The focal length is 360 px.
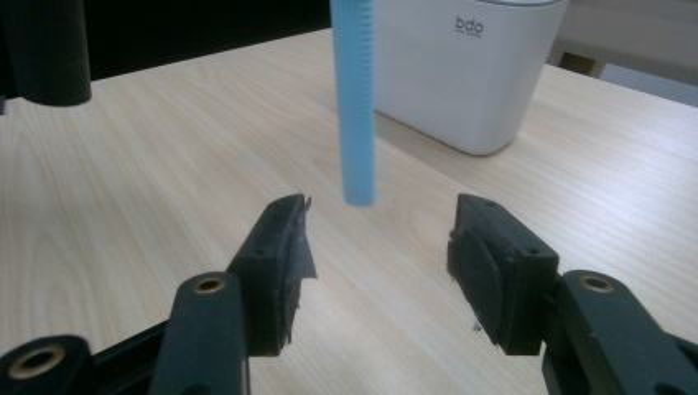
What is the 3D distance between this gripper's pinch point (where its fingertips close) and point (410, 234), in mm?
115

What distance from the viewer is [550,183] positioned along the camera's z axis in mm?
263

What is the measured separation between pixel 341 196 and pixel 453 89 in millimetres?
116

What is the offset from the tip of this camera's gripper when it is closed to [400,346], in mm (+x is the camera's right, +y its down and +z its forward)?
(16, 63, 55)

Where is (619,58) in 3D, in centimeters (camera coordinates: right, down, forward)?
(104.0, -53.2, 136.0)

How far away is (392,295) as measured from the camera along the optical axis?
188 mm

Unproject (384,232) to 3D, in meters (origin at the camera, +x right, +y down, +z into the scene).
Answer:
(0.022, 0.022, 0.223)

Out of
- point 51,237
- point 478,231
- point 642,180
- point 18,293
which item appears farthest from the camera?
point 642,180

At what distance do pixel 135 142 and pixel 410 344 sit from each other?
10.70 inches

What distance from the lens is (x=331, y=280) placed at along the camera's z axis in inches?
7.69

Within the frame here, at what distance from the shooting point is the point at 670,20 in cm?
120.5

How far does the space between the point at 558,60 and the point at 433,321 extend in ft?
7.050

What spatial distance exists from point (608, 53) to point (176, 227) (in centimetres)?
170.9

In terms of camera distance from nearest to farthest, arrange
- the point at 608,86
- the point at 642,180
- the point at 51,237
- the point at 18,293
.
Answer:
1. the point at 18,293
2. the point at 51,237
3. the point at 642,180
4. the point at 608,86

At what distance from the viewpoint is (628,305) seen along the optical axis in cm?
6.1

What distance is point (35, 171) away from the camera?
0.267 metres

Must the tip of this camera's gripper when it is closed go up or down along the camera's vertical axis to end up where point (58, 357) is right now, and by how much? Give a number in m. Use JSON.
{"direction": "down", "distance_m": 0.017}

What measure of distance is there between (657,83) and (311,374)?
2.601m

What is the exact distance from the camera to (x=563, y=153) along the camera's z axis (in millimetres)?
292

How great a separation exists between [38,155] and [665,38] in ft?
5.675

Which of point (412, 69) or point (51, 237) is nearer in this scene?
point (51, 237)

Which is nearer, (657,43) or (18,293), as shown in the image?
(18,293)

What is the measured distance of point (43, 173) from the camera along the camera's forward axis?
266mm

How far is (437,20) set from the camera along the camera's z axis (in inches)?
9.78

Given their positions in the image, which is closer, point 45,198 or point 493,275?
point 493,275

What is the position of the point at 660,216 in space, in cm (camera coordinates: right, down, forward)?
(20.8, 1.3, 23.7)

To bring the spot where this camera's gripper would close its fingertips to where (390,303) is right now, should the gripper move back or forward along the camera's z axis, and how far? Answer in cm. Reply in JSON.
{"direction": "forward", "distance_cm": 7.2}
